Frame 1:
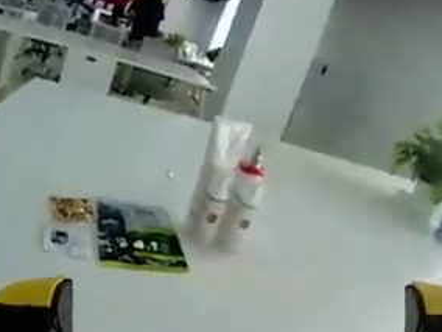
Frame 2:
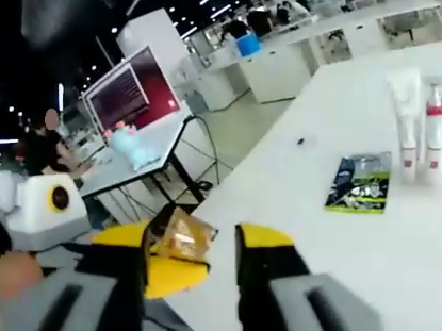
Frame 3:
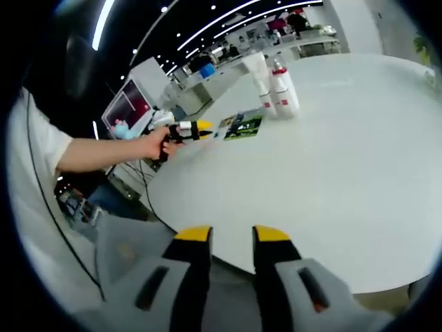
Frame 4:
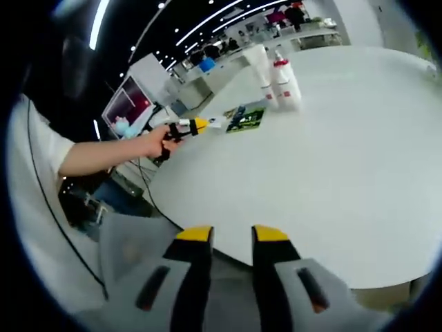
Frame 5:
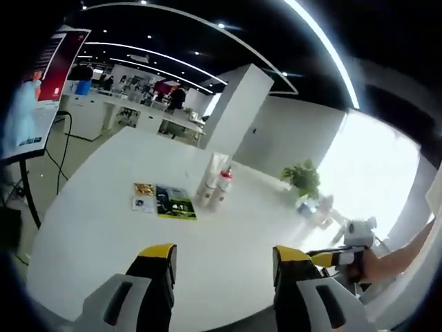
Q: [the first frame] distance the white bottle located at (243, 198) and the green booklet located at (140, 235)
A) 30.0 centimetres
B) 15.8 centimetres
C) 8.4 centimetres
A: B
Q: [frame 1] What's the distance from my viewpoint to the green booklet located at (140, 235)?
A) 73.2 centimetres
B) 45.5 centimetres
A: B
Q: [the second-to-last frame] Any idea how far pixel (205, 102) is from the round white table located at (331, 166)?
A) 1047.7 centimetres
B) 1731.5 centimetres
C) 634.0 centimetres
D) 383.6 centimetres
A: D
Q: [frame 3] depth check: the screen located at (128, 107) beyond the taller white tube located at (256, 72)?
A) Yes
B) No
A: A
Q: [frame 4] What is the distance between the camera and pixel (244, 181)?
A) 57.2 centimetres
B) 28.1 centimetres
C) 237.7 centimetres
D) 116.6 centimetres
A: B
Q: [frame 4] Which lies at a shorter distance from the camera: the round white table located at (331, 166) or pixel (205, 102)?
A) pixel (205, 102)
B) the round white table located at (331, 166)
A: B
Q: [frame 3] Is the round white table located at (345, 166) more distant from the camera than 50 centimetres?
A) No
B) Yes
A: A
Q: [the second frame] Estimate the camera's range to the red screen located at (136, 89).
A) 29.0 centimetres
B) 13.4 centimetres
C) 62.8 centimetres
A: C
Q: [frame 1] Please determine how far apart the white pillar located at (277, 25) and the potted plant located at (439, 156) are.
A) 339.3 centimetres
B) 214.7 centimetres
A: B
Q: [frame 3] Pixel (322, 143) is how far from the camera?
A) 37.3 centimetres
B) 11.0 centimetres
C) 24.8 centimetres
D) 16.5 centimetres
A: C
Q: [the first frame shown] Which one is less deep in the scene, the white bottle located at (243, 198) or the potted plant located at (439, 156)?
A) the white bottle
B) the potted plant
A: A
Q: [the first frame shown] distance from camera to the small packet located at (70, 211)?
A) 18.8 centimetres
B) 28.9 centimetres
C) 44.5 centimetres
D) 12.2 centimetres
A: C
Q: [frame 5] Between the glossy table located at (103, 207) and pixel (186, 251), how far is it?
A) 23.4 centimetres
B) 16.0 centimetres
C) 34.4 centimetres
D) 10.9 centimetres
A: A
